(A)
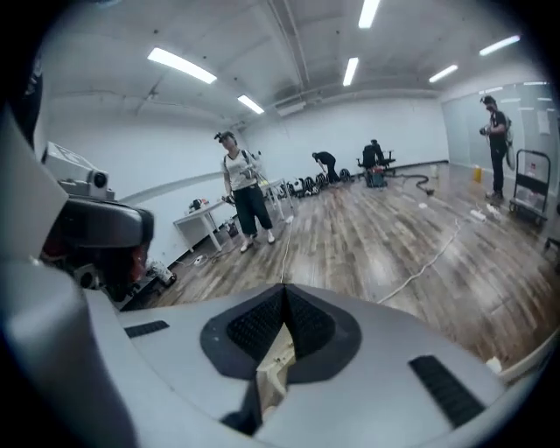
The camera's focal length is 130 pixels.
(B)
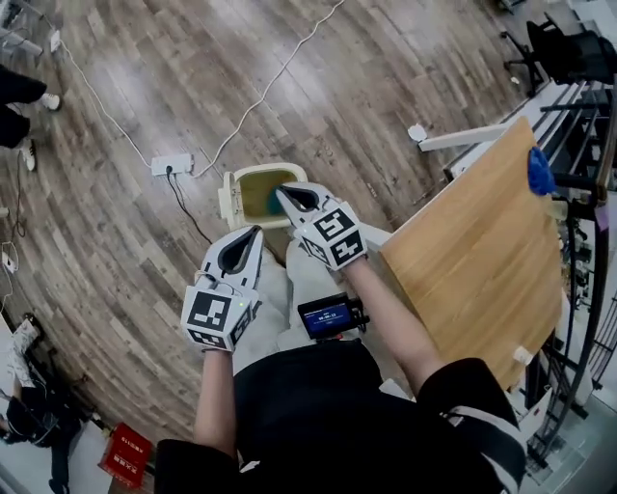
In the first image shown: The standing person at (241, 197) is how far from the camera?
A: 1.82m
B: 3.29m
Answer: A: 1.82m
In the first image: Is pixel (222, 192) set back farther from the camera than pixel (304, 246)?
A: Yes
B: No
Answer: A: Yes
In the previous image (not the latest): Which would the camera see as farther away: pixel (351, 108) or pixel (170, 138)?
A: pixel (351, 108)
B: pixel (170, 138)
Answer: A: pixel (351, 108)
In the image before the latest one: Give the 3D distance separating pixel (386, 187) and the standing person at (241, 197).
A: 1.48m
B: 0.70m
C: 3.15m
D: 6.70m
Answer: C: 3.15m
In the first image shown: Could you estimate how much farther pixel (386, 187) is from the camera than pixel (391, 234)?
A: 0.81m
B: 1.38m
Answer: B: 1.38m
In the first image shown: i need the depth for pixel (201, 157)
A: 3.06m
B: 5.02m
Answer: A: 3.06m
